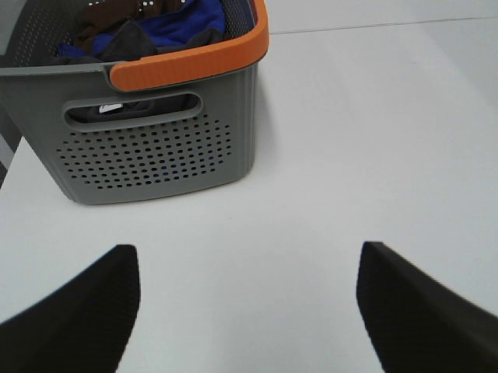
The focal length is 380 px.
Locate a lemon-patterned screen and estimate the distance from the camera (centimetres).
I can't see the lemon-patterned screen here.
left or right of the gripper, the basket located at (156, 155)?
Left
